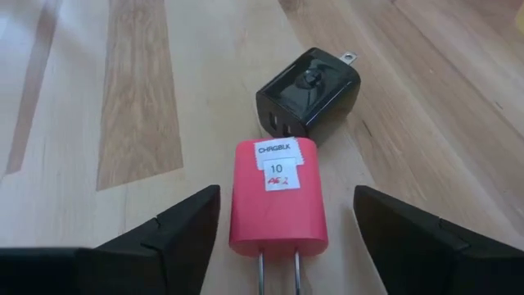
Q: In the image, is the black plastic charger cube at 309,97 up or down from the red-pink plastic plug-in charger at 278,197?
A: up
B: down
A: A
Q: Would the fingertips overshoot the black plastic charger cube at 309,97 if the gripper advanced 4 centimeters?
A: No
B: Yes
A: B
